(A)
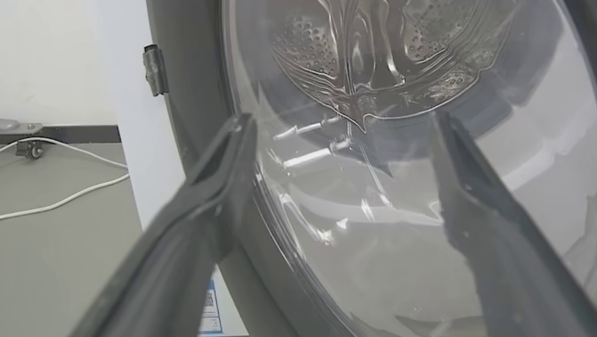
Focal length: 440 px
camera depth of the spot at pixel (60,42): 105.8 centimeters
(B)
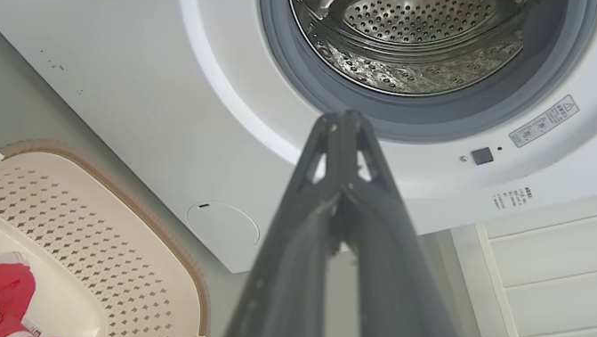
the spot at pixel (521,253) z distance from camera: 199.7 centimeters
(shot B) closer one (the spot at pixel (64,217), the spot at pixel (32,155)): The spot at pixel (32,155)
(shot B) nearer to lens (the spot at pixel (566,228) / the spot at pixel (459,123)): The spot at pixel (459,123)
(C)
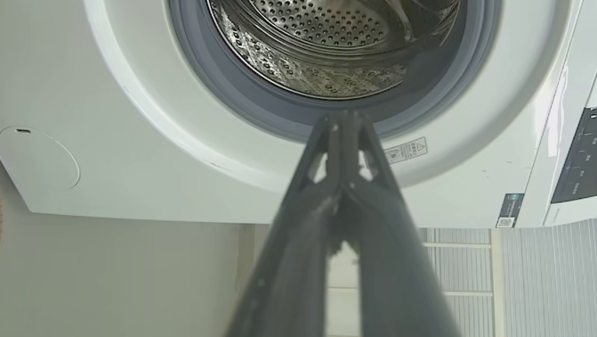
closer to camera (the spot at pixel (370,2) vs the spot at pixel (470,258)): The spot at pixel (370,2)
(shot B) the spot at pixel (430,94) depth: 53.8 centimeters
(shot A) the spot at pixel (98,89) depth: 111.7 centimeters
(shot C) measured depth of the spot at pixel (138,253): 109.6 centimeters
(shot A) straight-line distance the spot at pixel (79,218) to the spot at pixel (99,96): 32.7 centimeters
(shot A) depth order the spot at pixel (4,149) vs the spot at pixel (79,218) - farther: The spot at pixel (4,149)
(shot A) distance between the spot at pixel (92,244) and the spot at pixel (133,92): 55.2 centimeters
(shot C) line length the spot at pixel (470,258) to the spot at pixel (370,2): 199.2 centimeters
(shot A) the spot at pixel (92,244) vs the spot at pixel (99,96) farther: The spot at pixel (99,96)
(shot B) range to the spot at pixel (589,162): 48.0 centimeters
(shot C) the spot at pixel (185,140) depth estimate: 56.9 centimeters
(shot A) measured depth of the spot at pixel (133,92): 45.5 centimeters
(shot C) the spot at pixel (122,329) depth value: 105.6 centimeters
